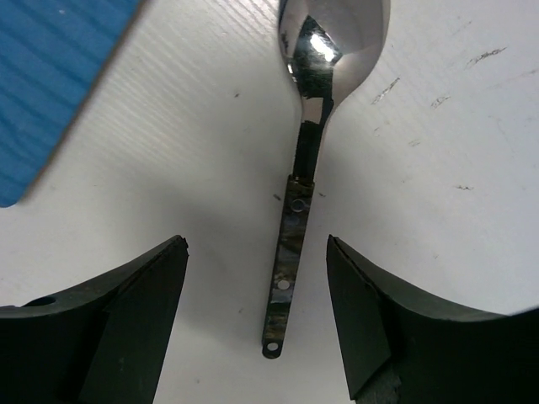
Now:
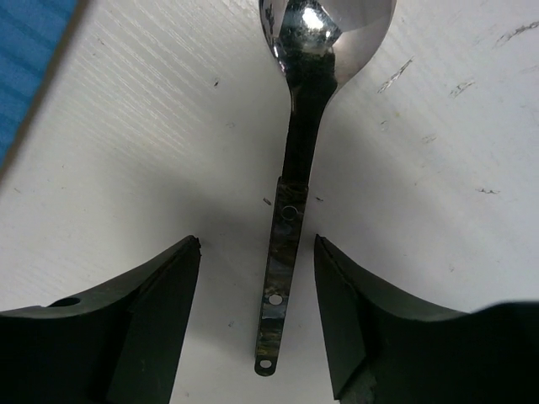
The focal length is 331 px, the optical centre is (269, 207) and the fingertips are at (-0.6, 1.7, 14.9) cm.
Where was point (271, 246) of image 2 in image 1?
[280, 235]
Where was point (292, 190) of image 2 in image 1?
[301, 185]
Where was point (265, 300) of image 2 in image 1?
[274, 286]
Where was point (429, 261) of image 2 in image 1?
[416, 249]
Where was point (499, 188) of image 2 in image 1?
[473, 185]
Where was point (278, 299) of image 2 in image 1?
[286, 284]
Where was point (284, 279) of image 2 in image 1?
[292, 266]
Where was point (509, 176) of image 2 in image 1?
[481, 174]
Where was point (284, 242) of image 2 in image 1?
[292, 232]
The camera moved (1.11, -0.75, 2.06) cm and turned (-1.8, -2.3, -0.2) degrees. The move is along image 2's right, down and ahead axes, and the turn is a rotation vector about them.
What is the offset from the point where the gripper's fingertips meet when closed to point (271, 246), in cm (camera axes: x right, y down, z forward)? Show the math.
In image 1: (280, 235)
Lens distortion: small
With the camera's turn undone = (280, 235) rotated by (1.8, 2.3, 0.2) degrees = (293, 225)
Disparity in x = 293 - 271 = 22 px
Pixels from centre = 293 - 269 = 24 px
Depth = (focal length · move right - pixels from centre · move ahead) / disparity = (331 · 1.11 - 24 · 2.06) / 22 = (367.41 - 49.44) / 22 = 317.97 / 22 = 14.5 cm
Right of the camera = (x - centre x) · depth / focal length = (271 - 269) · 14.5 / 331 = 0.1 cm
Down from the camera = (y - centre y) · depth / focal length = (246 - 207) · 14.5 / 331 = 1.7 cm
Offset = (right, down, depth) - fingertips = (0.1, 1.7, 14.5) - (-0.6, 1.7, 14.9) = (0.7, 0.0, -0.4) cm
Would the fingertips close on that exact spot? yes
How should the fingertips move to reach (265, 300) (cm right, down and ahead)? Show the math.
In image 1: (274, 286)
Lens distortion: small
With the camera's turn undone = (274, 286) rotated by (1.8, 2.3, 0.2) degrees = (287, 275)
Disparity in y = 275 - 300 = -25 px
Pixels from centre = 275 - 207 = 68 px
Depth = (focal length · move down - pixels from centre · move ahead) / disparity = (331 · (-0.75) - 68 · 2.06) / (-25) = (-248.25 - 140.08) / (-25) = -388.33 / (-25) = 15.5 cm
Right of the camera = (x - centre x) · depth / focal length = (265 - 269) · 15.5 / 331 = -0.2 cm
Down from the camera = (y - centre y) · depth / focal length = (300 - 207) · 15.5 / 331 = 4.4 cm
Offset = (right, down, depth) - fingertips = (-0.2, 4.4, 15.5) - (-0.6, 1.7, 14.9) = (0.4, 2.7, 0.6) cm
Would the fingertips close on that exact spot? no
